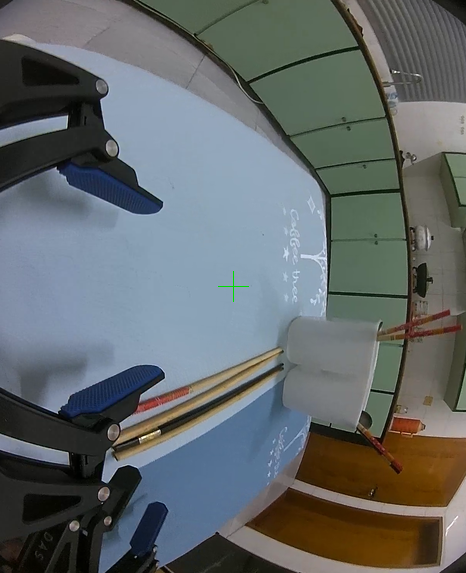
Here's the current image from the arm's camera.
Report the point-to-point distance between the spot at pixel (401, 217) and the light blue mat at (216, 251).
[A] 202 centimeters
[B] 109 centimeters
[A] 202 centimeters
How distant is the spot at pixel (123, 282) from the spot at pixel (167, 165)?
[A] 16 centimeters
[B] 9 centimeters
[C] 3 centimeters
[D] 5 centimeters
[B] 9 centimeters
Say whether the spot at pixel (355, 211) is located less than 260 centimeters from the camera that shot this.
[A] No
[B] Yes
[B] Yes
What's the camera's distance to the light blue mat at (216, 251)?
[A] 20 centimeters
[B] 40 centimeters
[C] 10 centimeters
[A] 20 centimeters
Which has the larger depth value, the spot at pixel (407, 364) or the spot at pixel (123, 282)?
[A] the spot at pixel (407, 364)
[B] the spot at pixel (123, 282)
[A] the spot at pixel (407, 364)
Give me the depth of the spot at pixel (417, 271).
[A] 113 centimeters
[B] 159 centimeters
[B] 159 centimeters
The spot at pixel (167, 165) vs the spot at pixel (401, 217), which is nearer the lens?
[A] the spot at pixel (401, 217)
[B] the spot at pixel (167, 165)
[B] the spot at pixel (167, 165)
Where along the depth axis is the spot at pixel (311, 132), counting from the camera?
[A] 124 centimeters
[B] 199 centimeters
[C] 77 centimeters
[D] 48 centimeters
[A] 124 centimeters
